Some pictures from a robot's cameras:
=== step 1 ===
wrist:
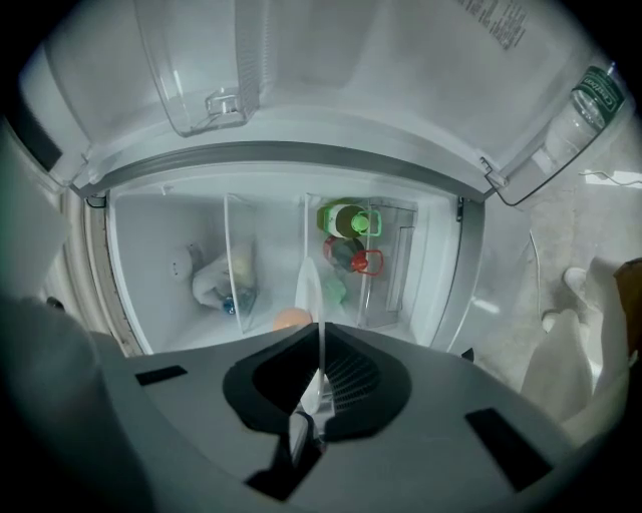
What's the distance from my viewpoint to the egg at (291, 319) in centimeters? Roughly 13.0 cm.
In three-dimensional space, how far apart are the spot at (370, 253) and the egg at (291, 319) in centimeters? Roughly 26.5 cm.
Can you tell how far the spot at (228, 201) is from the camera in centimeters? Roughly 33.3 cm.
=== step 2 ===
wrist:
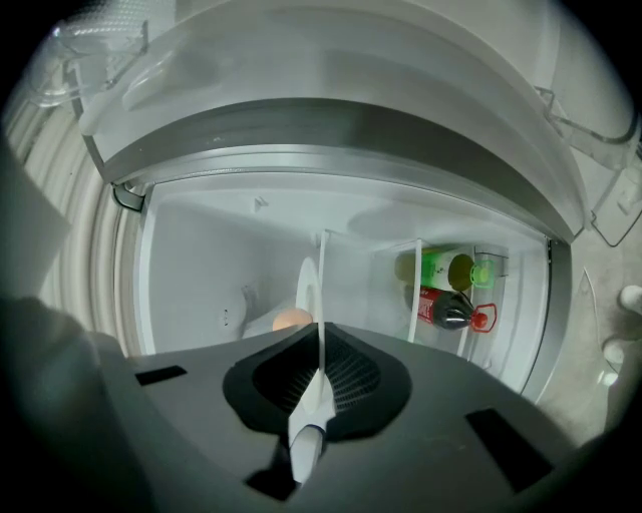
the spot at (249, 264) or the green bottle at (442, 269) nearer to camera The green bottle at (442, 269).
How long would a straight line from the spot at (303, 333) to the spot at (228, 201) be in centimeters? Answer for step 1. Roughly 37.6 cm.
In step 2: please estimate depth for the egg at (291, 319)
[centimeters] Roughly 13.7 cm.
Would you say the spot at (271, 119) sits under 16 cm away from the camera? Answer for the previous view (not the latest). Yes.
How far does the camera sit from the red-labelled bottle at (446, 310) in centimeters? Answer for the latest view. Roughly 27.0 cm.
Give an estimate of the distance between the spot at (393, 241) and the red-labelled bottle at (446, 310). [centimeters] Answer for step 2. Roughly 20.3 cm.
